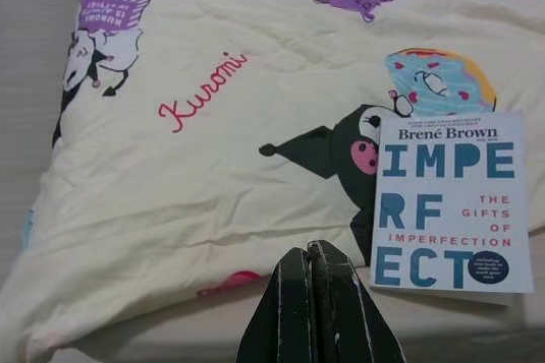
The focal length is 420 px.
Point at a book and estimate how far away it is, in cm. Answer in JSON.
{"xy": [451, 190], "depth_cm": 42.9}
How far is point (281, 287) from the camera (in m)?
0.085
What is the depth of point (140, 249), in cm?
39.9
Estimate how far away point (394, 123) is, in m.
0.474
